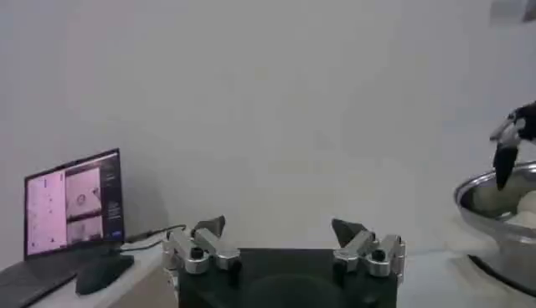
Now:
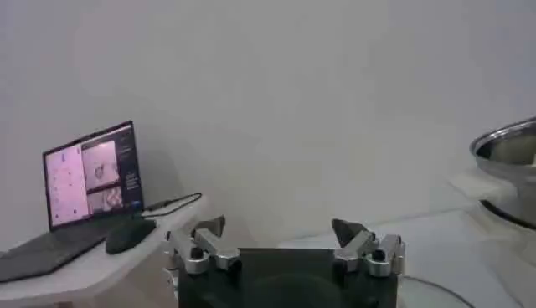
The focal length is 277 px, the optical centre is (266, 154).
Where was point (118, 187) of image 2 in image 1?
[99, 217]
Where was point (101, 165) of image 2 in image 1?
[84, 192]
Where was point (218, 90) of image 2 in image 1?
[207, 121]
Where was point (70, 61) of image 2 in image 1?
[62, 86]
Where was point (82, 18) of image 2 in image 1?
[77, 46]
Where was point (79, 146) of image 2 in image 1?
[62, 172]
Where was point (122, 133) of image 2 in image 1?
[108, 161]
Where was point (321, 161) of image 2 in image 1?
[308, 195]
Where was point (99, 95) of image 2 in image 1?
[88, 121]
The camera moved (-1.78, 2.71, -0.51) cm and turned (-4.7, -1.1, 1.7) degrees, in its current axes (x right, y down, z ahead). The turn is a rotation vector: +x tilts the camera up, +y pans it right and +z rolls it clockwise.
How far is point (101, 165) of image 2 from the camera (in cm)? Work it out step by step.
Same point in image 1: (84, 192)
Lens distortion: small
Corrected for the turn = (84, 192) rotated by (4.7, 1.1, -1.7) degrees = (94, 174)
Shift in y = 174 - 165 = 9 px, too small to triangulate
Depth by eye ~ 76.8 cm
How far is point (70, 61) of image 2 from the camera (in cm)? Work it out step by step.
Same point in image 1: (62, 86)
Lens distortion: small
Corrected for the turn = (62, 86) rotated by (4.7, 1.1, -1.7) degrees = (63, 69)
Shift in y = 69 - 61 = 8 px, too small to triangulate
Depth by eye ~ 87.6 cm
